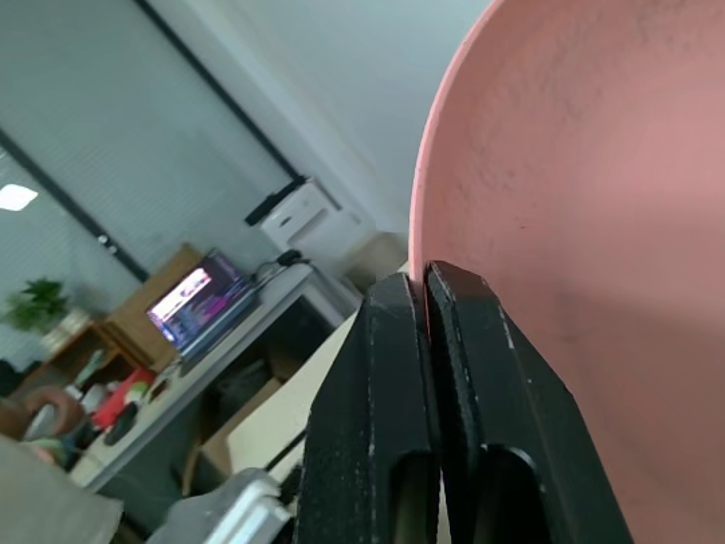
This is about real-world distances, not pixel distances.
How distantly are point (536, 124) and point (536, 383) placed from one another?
0.075m

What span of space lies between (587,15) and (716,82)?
39mm

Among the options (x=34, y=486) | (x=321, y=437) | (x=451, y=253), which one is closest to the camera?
(x=321, y=437)

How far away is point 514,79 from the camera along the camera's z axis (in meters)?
0.116

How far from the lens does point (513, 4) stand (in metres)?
0.109

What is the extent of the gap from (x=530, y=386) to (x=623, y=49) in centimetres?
10.1

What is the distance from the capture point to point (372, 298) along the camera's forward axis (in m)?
0.081

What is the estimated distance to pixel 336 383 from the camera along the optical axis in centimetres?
6.9

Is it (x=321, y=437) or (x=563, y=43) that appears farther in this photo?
(x=563, y=43)

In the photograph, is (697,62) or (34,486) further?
(34,486)

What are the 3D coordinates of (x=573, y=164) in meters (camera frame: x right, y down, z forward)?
(0.050, -0.025, 0.123)

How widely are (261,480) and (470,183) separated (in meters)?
0.220

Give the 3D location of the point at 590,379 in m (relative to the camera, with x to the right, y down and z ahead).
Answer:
(0.047, 0.022, 0.110)

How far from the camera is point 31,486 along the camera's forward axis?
94.2 centimetres

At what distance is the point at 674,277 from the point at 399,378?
0.083 meters

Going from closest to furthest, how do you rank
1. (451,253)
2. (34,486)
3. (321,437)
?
(321,437), (451,253), (34,486)

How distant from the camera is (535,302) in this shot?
114mm

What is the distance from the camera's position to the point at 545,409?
0.064m

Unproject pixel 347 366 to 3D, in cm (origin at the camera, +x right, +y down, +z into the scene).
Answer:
(-0.2, 1.3, 7.2)

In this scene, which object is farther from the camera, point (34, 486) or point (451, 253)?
point (34, 486)

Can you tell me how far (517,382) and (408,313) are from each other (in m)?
0.019

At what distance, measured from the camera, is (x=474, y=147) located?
11.4cm

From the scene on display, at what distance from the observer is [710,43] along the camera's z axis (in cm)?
12.8
